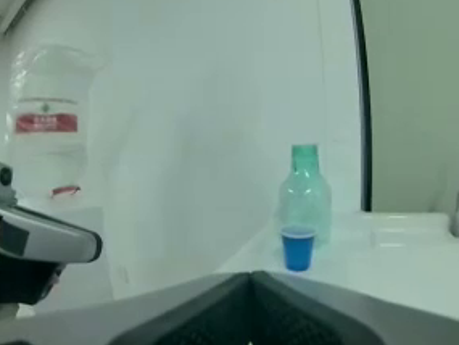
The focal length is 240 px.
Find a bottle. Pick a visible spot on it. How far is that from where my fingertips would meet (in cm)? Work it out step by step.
Where the fingertips would meet: pixel (231, 264), depth ≈ 10.7 cm
Bottle: pixel (303, 202), depth ≈ 54.6 cm
Forward = object depth - fingertip depth = 54.6 - 10.7 = 43.9 cm
Right of the fingertips ≈ 13.9 cm
Down from the fingertips ≈ 6.7 cm
Straight-line distance = √(forward² + right² + down²) = √(43.9² + 13.9² + 6.7²) = 46.5 cm
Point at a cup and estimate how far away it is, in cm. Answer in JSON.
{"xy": [297, 239], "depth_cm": 43.2}
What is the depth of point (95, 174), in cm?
117.5
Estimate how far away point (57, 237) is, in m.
0.150
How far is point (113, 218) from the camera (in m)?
1.107
